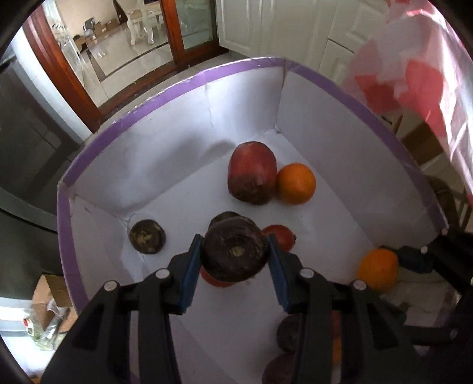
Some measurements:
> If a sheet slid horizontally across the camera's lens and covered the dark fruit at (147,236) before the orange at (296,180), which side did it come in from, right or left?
left
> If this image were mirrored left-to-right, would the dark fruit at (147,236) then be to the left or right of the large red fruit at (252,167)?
right
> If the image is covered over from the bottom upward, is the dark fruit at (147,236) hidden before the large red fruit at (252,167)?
yes
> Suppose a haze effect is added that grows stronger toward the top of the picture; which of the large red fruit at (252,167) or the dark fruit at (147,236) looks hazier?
the large red fruit
